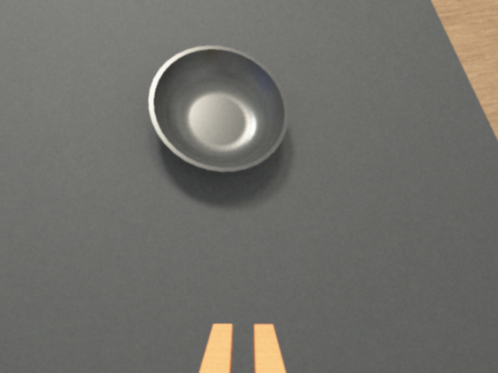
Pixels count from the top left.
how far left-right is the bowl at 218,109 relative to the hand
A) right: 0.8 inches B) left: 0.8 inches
B
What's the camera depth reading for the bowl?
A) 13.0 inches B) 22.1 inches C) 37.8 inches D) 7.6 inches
A
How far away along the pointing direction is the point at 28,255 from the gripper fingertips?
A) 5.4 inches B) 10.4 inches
A
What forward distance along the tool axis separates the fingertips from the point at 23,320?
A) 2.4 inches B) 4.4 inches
B
